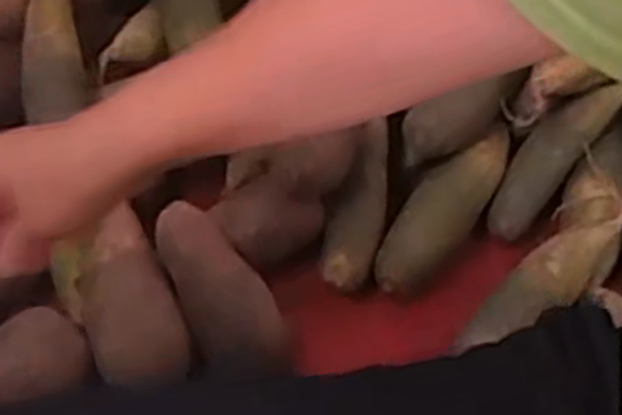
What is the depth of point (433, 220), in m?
0.751
